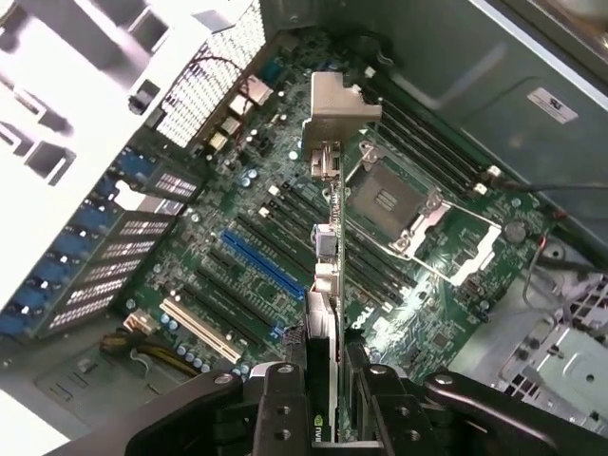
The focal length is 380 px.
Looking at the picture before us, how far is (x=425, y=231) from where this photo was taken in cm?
34.1

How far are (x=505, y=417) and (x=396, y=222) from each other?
0.894 feet

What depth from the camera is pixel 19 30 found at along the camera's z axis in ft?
1.174

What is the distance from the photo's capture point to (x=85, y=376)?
25.4 cm

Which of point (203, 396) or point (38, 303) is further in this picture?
point (38, 303)

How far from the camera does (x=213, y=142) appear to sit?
1.092 feet

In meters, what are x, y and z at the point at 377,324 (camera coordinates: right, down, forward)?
(0.070, 0.086, 0.351)

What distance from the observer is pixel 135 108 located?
198 mm

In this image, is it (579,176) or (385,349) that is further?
(385,349)

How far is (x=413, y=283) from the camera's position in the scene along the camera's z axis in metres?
0.348

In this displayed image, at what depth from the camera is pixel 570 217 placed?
34.7 centimetres

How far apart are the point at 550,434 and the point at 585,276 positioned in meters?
0.370

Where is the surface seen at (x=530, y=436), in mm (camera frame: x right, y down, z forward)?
(48, 43, 78)

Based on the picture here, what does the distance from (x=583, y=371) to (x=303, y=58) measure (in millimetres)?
347

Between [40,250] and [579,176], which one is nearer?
[40,250]

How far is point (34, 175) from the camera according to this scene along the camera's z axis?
329 millimetres

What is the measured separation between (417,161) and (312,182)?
0.329 ft

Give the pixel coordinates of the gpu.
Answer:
[326, 313]

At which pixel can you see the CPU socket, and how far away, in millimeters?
[389,199], 350 millimeters
